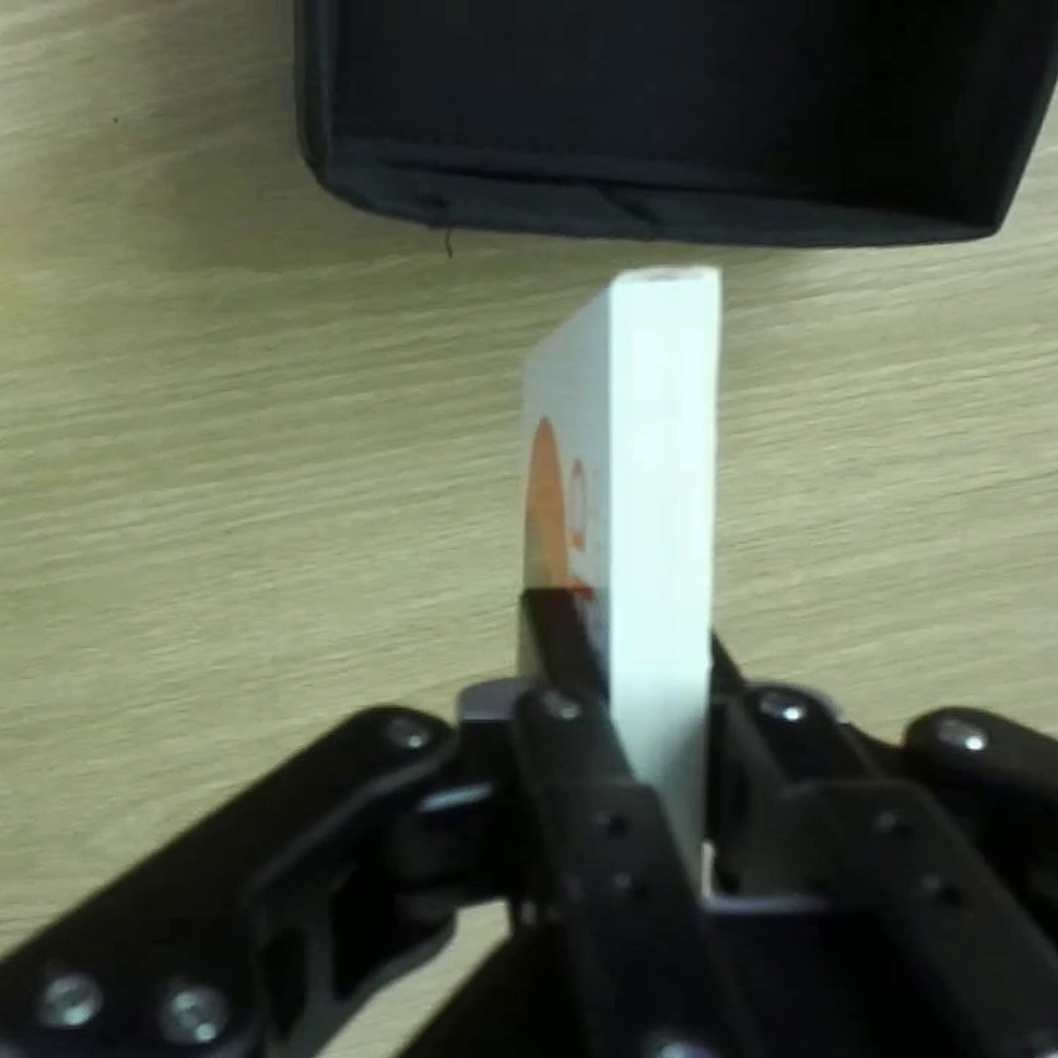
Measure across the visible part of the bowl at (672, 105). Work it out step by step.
True size ≈ 17.4 cm
Edges: (297, 124), (1042, 124)
Apparent size = 1042 - 297 = 745 px
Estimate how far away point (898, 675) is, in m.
0.383
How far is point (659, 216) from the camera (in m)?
0.286
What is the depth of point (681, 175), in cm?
30.0
